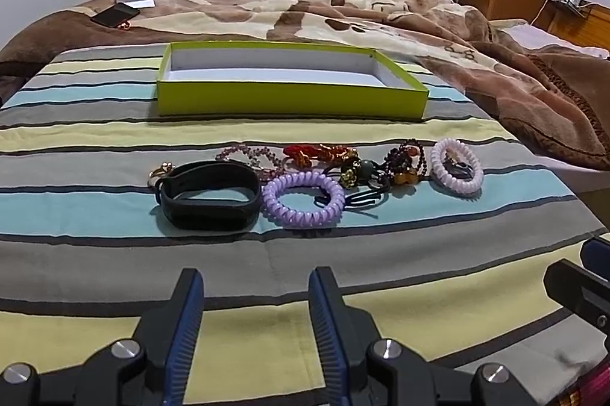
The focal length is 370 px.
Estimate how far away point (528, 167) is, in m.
0.304
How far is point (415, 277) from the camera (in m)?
0.187
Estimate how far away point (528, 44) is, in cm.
118.5
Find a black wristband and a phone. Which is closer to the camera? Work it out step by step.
Black wristband: at (210, 174), depth ≈ 24.7 cm
Phone: at (113, 17), depth ≈ 89.5 cm
Comparison: 24.7 < 89.5
Closer to the camera: black wristband
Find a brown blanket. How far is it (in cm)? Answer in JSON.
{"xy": [545, 90], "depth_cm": 72.8}
